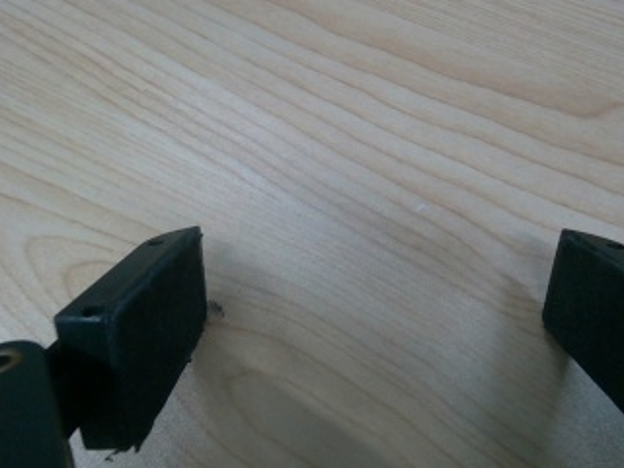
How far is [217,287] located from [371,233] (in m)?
0.042

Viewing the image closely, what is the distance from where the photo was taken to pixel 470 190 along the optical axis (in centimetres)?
11.6

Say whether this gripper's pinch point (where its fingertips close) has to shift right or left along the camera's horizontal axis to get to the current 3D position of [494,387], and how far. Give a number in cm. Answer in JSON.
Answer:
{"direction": "right", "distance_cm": 2.6}

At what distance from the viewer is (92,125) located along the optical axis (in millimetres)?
133

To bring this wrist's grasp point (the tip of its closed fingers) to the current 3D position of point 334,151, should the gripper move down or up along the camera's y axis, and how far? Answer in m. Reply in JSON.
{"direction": "up", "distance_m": 0.031}

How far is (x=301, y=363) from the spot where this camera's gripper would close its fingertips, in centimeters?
3.2

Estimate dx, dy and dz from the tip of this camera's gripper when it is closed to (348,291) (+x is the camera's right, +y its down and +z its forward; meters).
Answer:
(-0.005, 0.008, -0.007)

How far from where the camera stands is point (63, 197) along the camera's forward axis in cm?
12.1

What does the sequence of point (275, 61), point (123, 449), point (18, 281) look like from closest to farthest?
point (123, 449), point (18, 281), point (275, 61)

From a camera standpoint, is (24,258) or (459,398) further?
(24,258)

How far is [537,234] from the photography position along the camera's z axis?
10.9cm

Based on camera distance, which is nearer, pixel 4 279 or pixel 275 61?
pixel 4 279

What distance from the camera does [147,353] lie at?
0.224 feet

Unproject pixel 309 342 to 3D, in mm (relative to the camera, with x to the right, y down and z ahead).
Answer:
(-1, 25, 99)

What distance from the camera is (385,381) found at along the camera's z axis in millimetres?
95

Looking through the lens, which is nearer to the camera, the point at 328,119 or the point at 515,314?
the point at 515,314

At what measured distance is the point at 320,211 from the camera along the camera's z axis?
0.115 m

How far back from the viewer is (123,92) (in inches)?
5.49

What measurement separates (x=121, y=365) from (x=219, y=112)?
0.092m

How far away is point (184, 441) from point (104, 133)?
0.092 metres

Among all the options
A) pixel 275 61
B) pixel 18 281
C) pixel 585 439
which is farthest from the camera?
pixel 275 61

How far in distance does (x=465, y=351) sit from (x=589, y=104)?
9.1 centimetres

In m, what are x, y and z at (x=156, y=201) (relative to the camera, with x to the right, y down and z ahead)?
(-0.043, -0.009, 0.119)

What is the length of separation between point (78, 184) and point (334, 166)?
0.239 ft

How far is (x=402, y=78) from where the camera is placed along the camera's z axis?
13.6 cm

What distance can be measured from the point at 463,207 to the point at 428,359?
43 millimetres

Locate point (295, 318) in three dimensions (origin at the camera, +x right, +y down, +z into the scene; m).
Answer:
(-0.004, 0.020, 0.102)
